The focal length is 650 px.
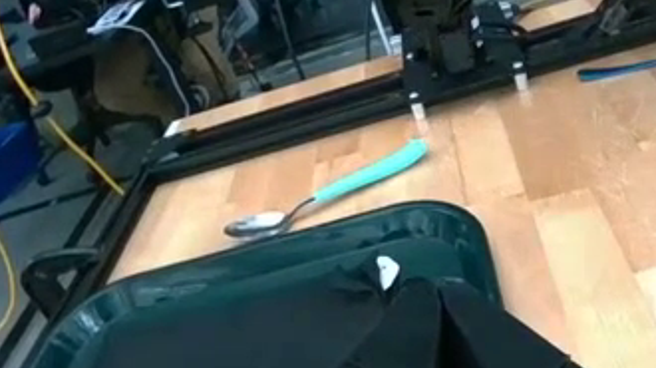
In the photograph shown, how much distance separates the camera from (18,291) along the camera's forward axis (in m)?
2.456

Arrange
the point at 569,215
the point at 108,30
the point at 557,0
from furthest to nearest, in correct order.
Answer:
the point at 108,30 → the point at 557,0 → the point at 569,215

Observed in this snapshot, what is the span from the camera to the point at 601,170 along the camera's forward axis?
1.550ft

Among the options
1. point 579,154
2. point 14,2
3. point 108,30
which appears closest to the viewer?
point 579,154

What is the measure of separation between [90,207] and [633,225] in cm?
266.9

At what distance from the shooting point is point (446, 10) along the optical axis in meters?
0.610

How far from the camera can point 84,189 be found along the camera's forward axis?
2997 mm

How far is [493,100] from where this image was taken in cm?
61.5

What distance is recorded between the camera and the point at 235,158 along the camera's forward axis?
706 mm

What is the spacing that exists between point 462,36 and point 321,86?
217 millimetres

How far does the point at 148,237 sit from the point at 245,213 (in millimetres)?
104

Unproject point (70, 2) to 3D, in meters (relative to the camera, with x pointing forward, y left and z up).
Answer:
(2.060, 0.789, 0.557)

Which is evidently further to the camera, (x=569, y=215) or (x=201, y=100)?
(x=201, y=100)

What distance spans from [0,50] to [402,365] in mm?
2135

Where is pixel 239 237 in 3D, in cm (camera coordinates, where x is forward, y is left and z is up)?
(57.6, 7.7, -4.8)

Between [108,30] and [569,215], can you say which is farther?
[108,30]

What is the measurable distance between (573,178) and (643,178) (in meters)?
0.050

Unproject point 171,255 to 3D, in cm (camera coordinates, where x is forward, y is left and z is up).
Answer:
(59.0, 13.9, -6.5)

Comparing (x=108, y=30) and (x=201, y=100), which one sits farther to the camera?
(x=201, y=100)

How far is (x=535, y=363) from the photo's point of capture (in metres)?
0.071

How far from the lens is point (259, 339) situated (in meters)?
0.447

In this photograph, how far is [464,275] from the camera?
43.0 centimetres

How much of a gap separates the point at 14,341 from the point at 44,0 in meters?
1.097
